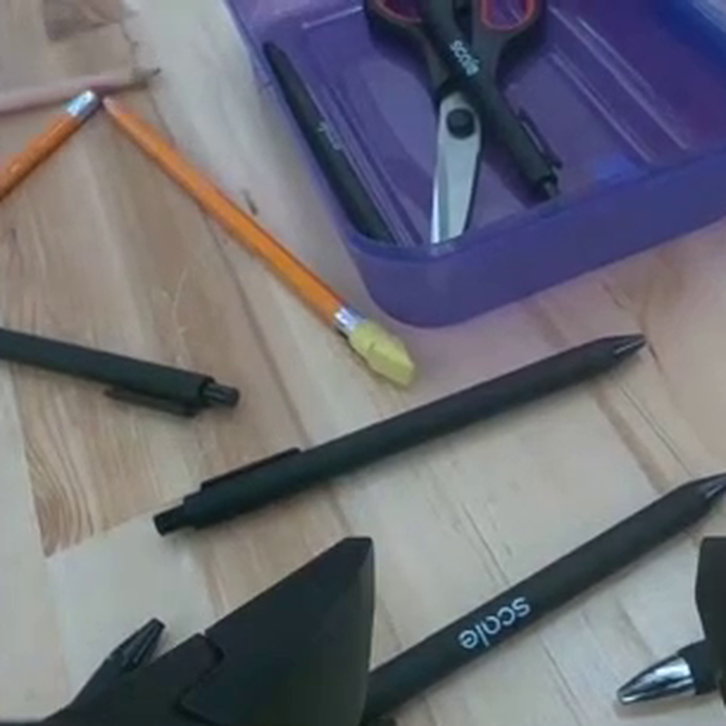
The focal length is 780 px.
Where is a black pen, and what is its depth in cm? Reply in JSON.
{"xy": [284, 474], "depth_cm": 21.0}
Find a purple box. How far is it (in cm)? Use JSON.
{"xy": [660, 82], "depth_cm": 28.1}
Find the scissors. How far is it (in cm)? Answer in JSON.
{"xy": [501, 46], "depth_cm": 29.8}
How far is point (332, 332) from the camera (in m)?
0.244
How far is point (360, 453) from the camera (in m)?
0.212
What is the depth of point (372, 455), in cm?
21.3
